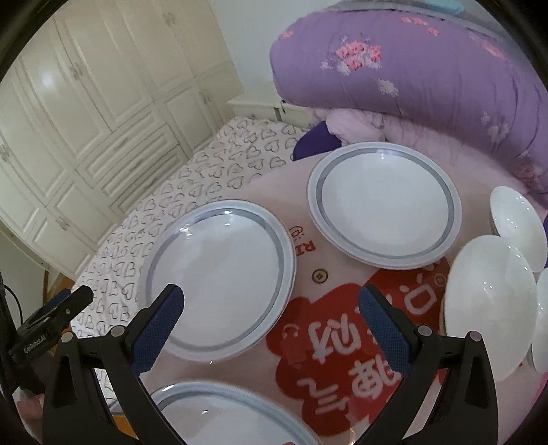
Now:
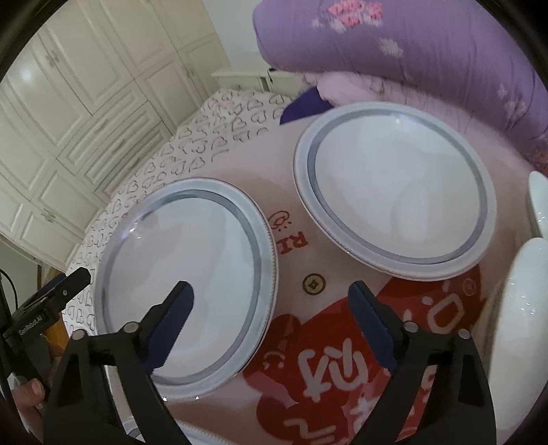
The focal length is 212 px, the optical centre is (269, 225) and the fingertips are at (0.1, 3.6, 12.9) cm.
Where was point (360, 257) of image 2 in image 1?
[356, 256]
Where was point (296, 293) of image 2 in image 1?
[307, 282]
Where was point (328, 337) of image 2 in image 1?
[330, 312]
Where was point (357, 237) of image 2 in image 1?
[353, 243]
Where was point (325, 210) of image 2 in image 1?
[329, 225]
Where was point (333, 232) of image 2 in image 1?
[335, 240]
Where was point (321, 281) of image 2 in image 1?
[325, 274]
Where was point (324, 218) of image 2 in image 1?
[328, 230]
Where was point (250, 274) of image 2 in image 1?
[274, 271]
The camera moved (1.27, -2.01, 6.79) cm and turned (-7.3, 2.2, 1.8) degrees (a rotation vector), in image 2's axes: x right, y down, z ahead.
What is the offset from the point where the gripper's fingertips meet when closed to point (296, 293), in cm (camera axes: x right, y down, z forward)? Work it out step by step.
Match in image 1: (307, 282)
Lens distortion: small
Without the rotation = (307, 282) rotated by (7.3, -2.2, -1.8) degrees = (299, 253)
Disparity in y = 253 - 293 = -40 px
Pixels from centre = 253 - 225 = 28 px
Depth = (focal length * move down - pixels from centre * move ahead) / disparity = (212 * (-2.01) - 28 * 6.79) / (-40) = (-426.12 - 190.12) / (-40) = -616.24 / (-40) = 15.4 cm
Right of the camera: about 2.1 cm
Down from the camera: about 5.1 cm
From the fingertips = (right, down, depth) - fingertips = (2.1, 5.1, 15.4) - (0.1, 3.6, 12.9) = (2.0, 1.5, 2.5) cm
Between the fingers? no
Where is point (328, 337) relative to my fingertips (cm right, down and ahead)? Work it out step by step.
Match in image 1: (330, 312)
Lens distortion: noticeable, but triangulation still works here
Without the rotation = (330, 312) rotated by (7.3, -2.2, -1.8) degrees = (321, 279)
Disparity in y = 279 - 337 = -58 px
Pixels from centre = 279 - 225 = 54 px
Depth = (focal length * move down - pixels from centre * move ahead) / disparity = (212 * (-2.01) - 54 * 6.79) / (-58) = (-426.12 - 366.66) / (-58) = -792.78 / (-58) = 13.7 cm
Right of the camera: about 4.4 cm
Down from the camera: about 8.2 cm
From the fingertips = (right, down, depth) - fingertips = (4.4, 8.2, 13.7) - (0.1, 3.6, 12.9) = (4.3, 4.6, 0.8) cm
Between the fingers? no
